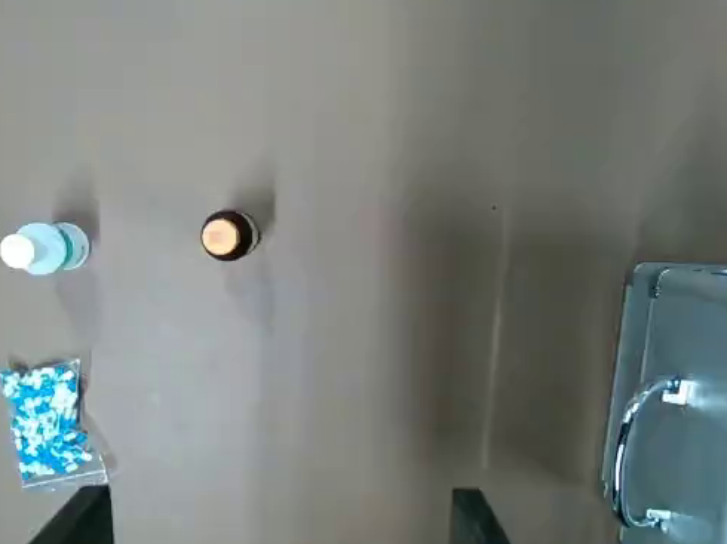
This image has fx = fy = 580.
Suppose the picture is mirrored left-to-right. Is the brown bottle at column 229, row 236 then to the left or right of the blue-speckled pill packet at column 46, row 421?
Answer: left
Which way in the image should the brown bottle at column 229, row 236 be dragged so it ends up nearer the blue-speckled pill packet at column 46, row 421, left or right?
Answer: left
